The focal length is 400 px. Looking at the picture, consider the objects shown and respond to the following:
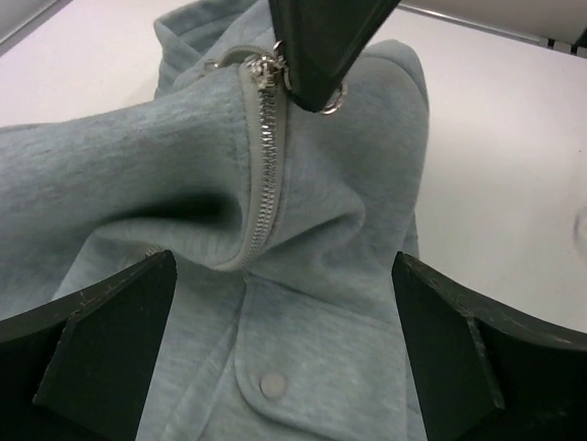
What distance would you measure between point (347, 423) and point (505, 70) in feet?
1.471

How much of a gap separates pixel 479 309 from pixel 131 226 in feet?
0.596

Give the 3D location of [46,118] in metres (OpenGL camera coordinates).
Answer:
(-0.276, 0.114, -0.443)

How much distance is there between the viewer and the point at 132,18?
0.537 meters

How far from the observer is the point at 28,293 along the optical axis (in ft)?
0.840

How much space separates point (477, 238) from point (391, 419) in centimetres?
19.3

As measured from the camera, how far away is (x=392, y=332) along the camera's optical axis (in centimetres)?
26.7

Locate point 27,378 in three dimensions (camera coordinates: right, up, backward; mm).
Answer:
(-48, -28, -72)

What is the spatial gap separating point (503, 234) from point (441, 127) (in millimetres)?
136

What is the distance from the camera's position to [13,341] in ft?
0.233

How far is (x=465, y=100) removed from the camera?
450mm

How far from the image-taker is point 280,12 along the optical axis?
131 millimetres

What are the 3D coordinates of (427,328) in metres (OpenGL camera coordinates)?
(0.037, -0.030, -0.111)

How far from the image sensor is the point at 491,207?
0.375 meters

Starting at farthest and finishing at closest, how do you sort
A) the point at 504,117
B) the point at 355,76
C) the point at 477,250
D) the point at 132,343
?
the point at 504,117, the point at 477,250, the point at 355,76, the point at 132,343

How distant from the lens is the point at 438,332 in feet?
0.337

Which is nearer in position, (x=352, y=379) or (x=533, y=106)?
(x=352, y=379)

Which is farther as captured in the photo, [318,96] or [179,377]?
[179,377]

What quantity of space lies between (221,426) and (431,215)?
25.2 cm

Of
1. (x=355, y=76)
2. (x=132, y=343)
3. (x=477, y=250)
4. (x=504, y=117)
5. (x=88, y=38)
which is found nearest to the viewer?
(x=132, y=343)

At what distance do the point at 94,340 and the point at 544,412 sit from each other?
92 millimetres

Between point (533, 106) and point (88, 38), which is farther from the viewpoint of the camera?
point (88, 38)

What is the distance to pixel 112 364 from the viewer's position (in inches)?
4.06
